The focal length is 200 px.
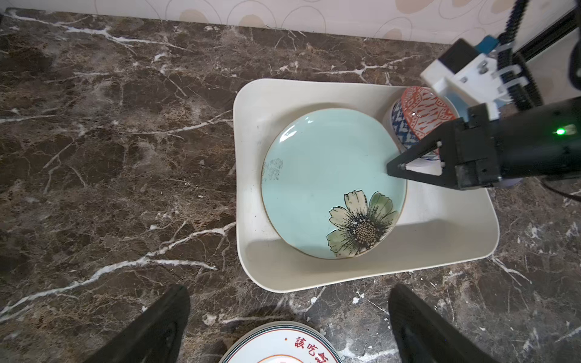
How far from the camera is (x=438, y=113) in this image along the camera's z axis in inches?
12.79

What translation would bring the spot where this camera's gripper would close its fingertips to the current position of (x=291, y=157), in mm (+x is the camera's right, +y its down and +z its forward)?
(5, -82, 189)

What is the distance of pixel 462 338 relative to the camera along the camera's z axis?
0.07 m

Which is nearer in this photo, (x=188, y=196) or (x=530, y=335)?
(x=188, y=196)

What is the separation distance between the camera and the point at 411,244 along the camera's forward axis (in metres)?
0.34

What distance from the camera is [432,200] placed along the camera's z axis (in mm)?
367

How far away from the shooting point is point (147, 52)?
349 mm

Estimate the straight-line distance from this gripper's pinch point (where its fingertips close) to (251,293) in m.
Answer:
0.21

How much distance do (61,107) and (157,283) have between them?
28.0 centimetres

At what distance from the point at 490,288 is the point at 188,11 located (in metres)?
0.71

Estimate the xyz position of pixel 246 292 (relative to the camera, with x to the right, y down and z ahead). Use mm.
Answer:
(-56, 140, 276)

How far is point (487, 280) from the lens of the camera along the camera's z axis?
34.7cm

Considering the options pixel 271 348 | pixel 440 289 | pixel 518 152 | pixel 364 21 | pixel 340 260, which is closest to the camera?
pixel 518 152

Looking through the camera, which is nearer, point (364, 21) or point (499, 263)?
point (499, 263)

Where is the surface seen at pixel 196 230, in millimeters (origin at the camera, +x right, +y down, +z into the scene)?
(-128, 64, 285)

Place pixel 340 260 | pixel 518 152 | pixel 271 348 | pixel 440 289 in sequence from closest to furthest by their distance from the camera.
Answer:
pixel 518 152 < pixel 271 348 < pixel 340 260 < pixel 440 289

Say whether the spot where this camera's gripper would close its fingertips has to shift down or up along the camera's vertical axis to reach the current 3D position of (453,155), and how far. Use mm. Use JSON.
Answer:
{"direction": "up", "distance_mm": 75}

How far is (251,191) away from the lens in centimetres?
31.2

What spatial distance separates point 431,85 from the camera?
0.23m

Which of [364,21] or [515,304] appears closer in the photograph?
[515,304]

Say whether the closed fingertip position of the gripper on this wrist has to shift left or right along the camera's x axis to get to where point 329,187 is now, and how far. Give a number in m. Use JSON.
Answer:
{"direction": "right", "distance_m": 0.057}

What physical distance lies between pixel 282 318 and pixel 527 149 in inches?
12.05

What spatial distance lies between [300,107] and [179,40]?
0.820ft

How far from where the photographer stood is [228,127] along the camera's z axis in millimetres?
338

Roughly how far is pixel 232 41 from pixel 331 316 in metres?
0.47

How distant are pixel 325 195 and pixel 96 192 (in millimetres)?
310

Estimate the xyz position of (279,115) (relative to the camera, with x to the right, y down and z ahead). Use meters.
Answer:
(-0.015, -0.106, 0.352)
